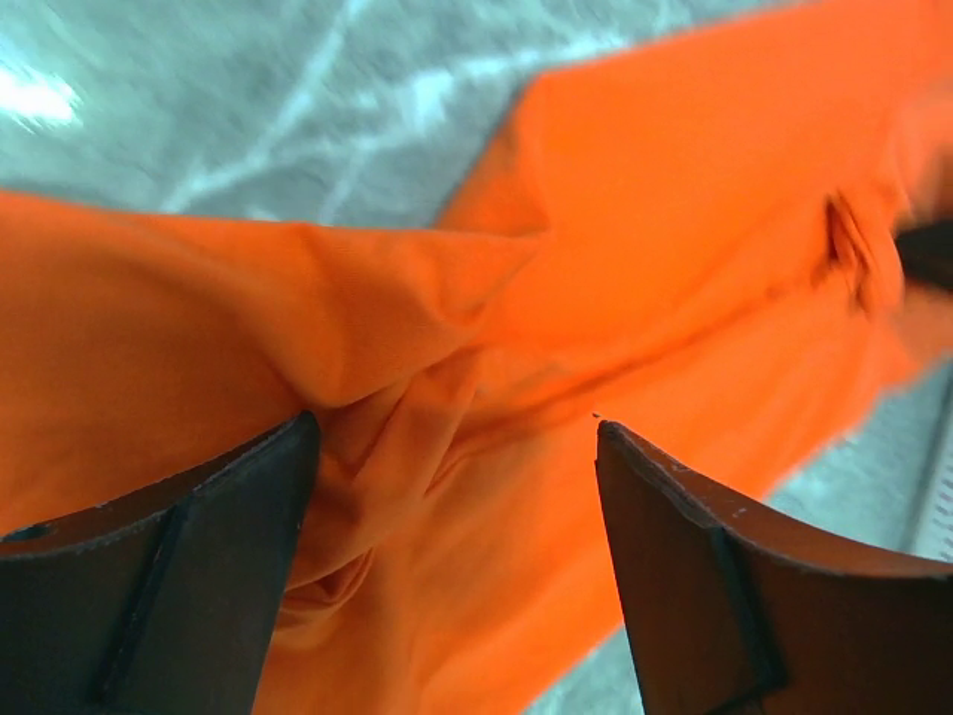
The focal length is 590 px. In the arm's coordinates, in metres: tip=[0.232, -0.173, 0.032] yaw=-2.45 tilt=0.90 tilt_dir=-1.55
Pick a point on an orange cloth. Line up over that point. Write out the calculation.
Orange cloth: pixel (663, 256)
Where the gripper would land: (421, 416)
Error right in the picture ~ 0.107 m
Error up in the picture ~ 0.041 m
Picture right, in the arm's axes = (cos(yaw), sin(yaw)) = (cos(-2.45), sin(-2.45)) = (-0.770, -0.638)
Picture up, in the arm's axes = (-sin(yaw), cos(yaw)) = (0.638, -0.770)
Move = error right * picture right + error up * picture up = 0.107 * (-0.770, -0.638) + 0.041 * (0.638, -0.770) = (-0.056, -0.100) m
Goal = tip + move = (0.232, -0.173) + (-0.056, -0.100) = (0.176, -0.273) m
Length of the move = sqrt((-0.056)**2 + (-0.100)**2) = 0.115 m
Lined up before the move (within 0.02 m)? 0.115 >= 0.02, so no
